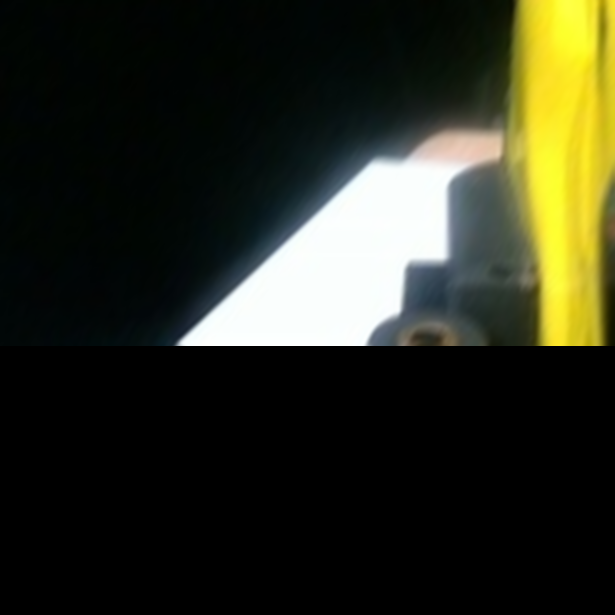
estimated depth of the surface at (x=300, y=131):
95.5 cm
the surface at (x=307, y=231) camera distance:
59.9 cm
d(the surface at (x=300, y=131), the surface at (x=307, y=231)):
37.0 cm
